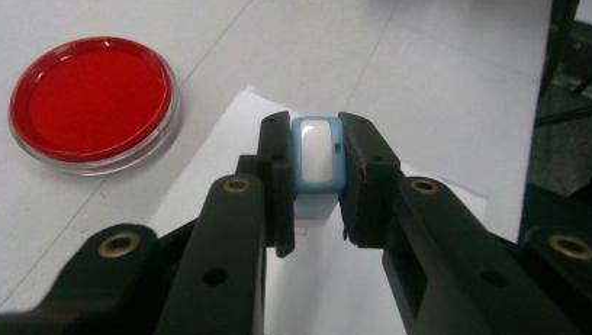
(1) Estimate how far from the lens the small blue stamp at 318,151 is. Report lengths in centimeters. No need to be exact. Tell me briefly.
Solution: It's 10 cm away.
(2) Checking: how far is pixel 494,34 from my camera right now? Report lengths in centimeters. No need to be exact. Tell me briefly.
Solution: I'd say 23 cm.
(3) Now find how far pixel 494,34 is from the small blue stamp at 318,151. Report lengths in centimeters. No need to be exact. Tell me briefly.
Solution: It comes to 21 cm.
(4) Distance from camera to pixel 569,115: does it exceed 200 cm? Yes or no?
Solution: No.
(5) By what amount is pixel 462,9 deeper than pixel 253,319? Report lengths in centimeters. No need to be exact. Tell me briefly.
Solution: 19 cm more distance.
